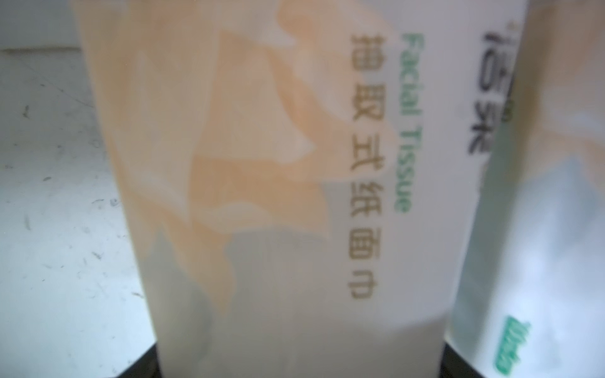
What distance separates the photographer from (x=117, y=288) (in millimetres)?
136

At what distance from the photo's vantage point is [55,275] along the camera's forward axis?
13.3 cm

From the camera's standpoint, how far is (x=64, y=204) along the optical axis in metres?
0.122

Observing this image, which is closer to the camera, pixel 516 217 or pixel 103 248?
pixel 516 217

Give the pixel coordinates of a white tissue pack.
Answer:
(278, 196)

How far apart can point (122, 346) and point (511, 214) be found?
23.3cm

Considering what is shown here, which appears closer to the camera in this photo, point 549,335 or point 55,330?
point 549,335

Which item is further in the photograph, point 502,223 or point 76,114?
point 76,114

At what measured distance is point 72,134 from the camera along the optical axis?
0.368ft

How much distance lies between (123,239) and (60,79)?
8.4cm

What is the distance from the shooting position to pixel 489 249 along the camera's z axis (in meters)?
0.076

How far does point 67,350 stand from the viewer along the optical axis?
0.149 meters

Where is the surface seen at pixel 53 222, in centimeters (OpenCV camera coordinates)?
(-14.7, 1.9, 12.5)

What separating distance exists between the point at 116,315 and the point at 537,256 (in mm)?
223

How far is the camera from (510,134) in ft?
0.221

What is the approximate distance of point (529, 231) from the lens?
7.0cm

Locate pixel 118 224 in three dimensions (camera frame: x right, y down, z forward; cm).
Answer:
(-10.9, 2.0, 12.5)

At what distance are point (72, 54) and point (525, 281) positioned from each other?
21.4 cm
